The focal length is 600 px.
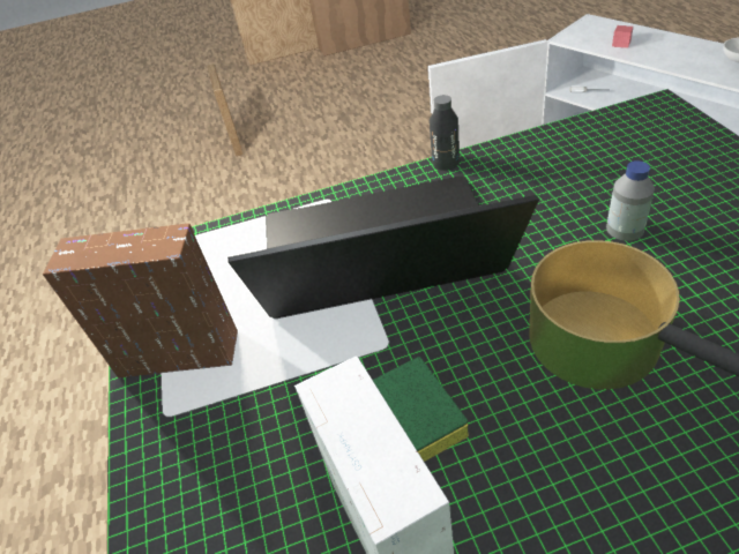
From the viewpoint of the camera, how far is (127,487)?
2.375ft

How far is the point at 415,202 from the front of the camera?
3.325ft

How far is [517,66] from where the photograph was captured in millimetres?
1823

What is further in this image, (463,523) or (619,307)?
(619,307)

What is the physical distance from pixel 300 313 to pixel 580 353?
39.5cm

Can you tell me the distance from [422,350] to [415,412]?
124 millimetres

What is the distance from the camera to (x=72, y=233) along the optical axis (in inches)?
102.18

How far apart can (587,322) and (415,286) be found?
0.243 meters

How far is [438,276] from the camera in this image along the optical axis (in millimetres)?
851

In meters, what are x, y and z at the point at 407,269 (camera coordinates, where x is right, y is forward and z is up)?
(0.050, 0.800, 0.010)

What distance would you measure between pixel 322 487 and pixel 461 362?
9.28 inches

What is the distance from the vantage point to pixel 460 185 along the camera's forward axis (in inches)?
40.59

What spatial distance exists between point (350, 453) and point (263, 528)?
0.792 feet

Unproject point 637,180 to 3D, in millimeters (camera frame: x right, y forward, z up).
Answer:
(380, 838, 136)

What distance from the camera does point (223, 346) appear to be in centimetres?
80.4

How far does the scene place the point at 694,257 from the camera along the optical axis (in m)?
0.857

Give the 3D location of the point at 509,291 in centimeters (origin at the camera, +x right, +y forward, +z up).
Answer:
(20.3, 86.1, -2.1)

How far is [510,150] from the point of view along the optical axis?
3.631 ft

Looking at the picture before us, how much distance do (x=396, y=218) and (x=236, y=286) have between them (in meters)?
0.280
